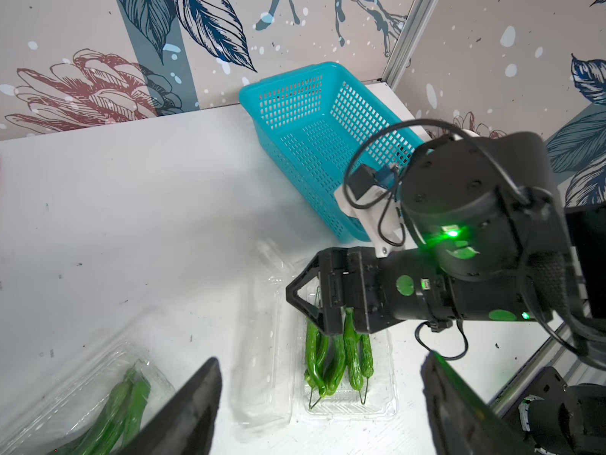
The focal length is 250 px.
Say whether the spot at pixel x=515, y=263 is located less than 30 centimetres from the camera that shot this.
Yes.
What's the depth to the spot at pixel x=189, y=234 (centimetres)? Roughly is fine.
I'd estimate 43 centimetres.
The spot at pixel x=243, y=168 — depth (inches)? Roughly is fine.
Close to 20 inches.
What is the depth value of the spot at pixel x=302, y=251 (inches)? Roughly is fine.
The camera is 18 inches from the spot at pixel x=302, y=251.
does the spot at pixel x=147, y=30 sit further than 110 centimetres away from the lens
No.
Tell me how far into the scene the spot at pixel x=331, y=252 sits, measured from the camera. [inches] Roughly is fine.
Somewhere near 8 inches.
